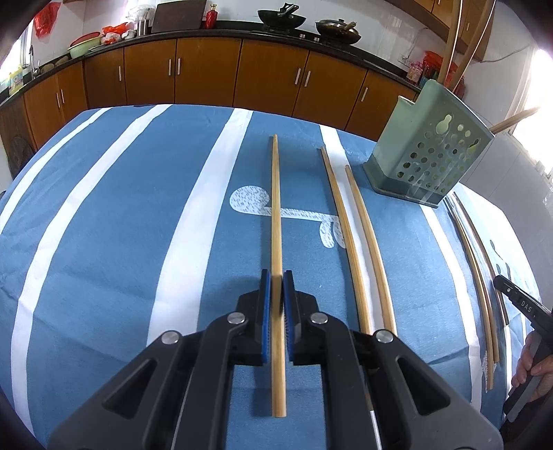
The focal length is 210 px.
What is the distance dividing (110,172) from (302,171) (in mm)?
201

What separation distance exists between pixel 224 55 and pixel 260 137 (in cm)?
109.8

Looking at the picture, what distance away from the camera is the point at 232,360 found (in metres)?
0.06

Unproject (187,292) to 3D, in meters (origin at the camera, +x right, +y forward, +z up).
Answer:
(-0.053, 0.115, -0.040)

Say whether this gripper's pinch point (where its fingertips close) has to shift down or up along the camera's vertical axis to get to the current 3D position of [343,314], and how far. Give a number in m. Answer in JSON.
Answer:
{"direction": "down", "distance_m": 0.023}

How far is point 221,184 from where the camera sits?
0.18 metres

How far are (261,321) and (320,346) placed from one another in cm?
2.5

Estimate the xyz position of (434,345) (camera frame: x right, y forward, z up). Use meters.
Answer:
(0.130, 0.117, -0.099)

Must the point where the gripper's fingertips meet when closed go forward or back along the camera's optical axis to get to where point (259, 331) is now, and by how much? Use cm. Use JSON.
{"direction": "back", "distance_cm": 5.7}

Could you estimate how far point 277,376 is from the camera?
93 mm

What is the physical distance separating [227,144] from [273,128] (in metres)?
0.08

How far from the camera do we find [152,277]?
11.5 centimetres

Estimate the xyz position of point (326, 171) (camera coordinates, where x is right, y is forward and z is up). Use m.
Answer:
(0.055, 0.224, 0.059)

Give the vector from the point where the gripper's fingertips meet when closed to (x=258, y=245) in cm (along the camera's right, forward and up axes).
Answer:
(-1.2, 1.7, 2.1)

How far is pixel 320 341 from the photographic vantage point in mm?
70

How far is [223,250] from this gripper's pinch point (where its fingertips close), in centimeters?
4.1

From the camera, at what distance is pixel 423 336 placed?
0.12m

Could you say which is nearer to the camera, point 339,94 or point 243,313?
point 243,313

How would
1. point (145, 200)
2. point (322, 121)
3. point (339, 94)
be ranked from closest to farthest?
point (145, 200) → point (339, 94) → point (322, 121)

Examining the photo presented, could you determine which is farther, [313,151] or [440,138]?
[313,151]

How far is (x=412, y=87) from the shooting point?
0.99 metres

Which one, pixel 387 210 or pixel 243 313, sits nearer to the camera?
pixel 243 313

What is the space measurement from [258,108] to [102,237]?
1.30m

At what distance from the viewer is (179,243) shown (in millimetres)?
134

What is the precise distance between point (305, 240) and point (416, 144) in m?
0.15

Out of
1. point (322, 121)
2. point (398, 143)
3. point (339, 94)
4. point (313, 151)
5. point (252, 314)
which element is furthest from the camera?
point (322, 121)

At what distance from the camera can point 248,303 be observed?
9.2 cm
